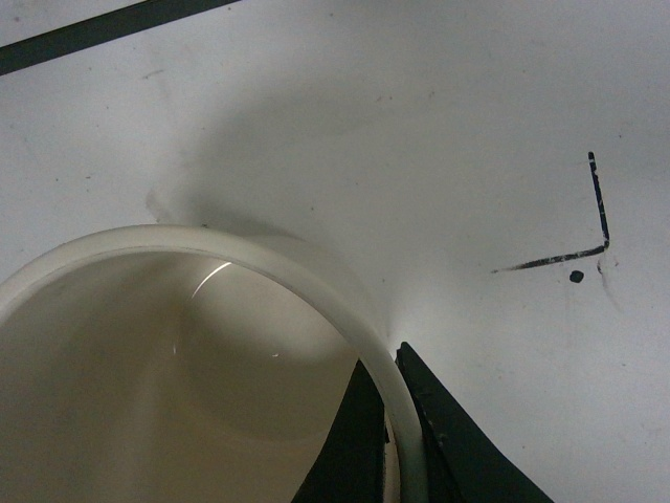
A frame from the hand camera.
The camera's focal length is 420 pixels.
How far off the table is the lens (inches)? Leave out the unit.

6.3

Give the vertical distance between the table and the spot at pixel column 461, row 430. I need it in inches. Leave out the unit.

3.6

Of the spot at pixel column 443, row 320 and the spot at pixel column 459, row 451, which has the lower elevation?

spot at pixel column 443, row 320

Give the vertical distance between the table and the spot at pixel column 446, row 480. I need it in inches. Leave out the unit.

3.8

